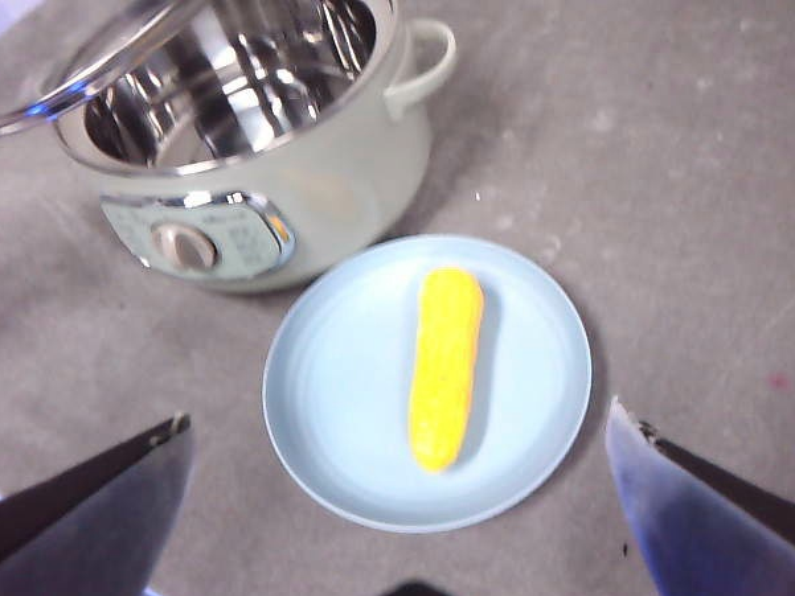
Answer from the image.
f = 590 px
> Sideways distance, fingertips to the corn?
0.023 m right
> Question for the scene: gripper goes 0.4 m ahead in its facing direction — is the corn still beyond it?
no
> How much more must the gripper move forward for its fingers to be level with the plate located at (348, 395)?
0.220 m
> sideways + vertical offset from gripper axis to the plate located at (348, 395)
0.036 m left; 0.113 m down
